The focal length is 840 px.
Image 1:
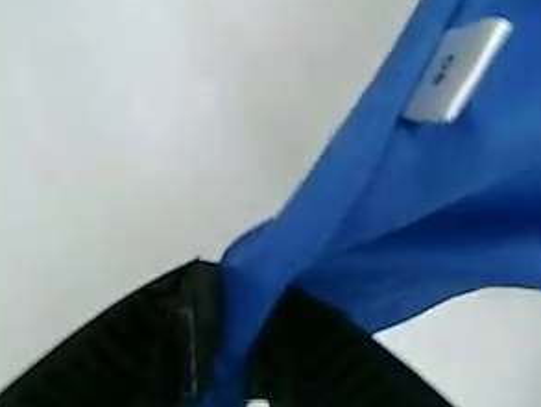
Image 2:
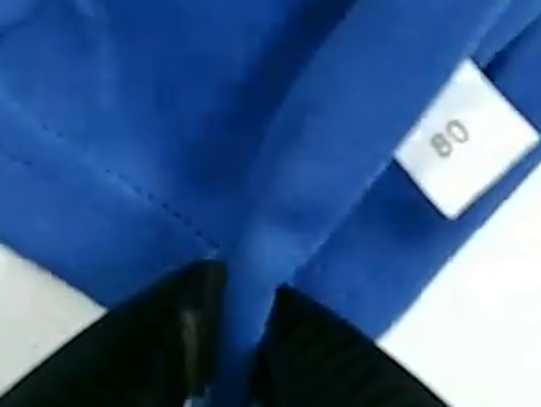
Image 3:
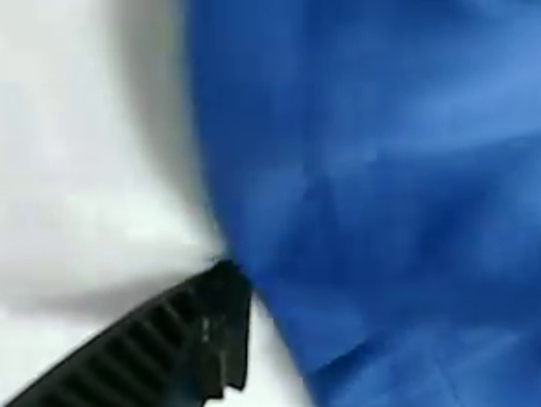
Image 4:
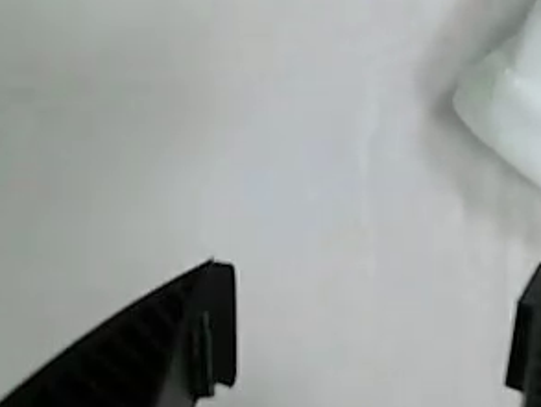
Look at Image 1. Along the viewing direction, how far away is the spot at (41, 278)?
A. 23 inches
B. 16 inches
B
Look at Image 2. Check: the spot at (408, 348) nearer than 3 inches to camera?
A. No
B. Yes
A
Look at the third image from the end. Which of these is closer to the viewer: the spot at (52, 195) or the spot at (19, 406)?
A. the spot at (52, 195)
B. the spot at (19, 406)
B
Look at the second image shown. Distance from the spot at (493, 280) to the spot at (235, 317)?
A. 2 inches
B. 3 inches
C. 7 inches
A
